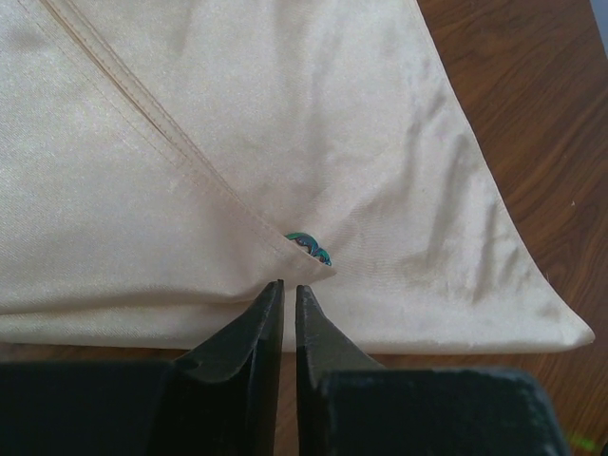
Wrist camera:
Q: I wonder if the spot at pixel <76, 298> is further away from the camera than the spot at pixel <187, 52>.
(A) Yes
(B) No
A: B
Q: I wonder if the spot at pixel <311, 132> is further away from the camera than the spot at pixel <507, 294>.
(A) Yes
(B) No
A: B
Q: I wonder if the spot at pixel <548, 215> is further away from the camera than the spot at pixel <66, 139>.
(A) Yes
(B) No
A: A
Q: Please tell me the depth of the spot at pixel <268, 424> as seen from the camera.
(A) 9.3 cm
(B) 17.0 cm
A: A
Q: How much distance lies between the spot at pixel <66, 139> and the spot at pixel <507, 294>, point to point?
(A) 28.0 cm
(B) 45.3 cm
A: A
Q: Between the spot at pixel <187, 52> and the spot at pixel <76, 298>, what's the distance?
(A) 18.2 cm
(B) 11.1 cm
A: B
